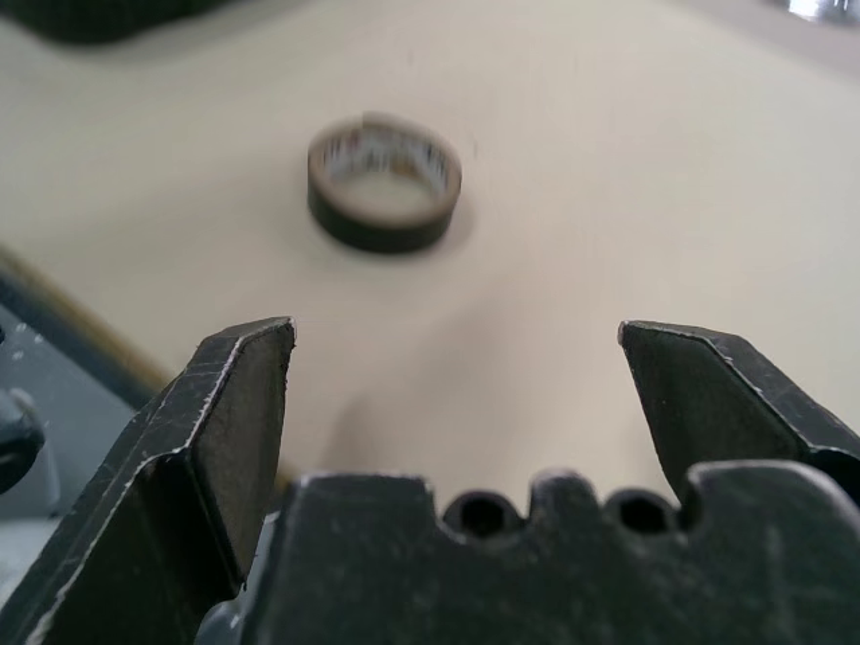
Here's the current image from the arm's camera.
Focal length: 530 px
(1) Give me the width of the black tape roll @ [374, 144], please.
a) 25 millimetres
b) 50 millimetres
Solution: b) 50 millimetres
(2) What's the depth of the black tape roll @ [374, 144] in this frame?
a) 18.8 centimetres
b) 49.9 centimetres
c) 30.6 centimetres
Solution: a) 18.8 centimetres
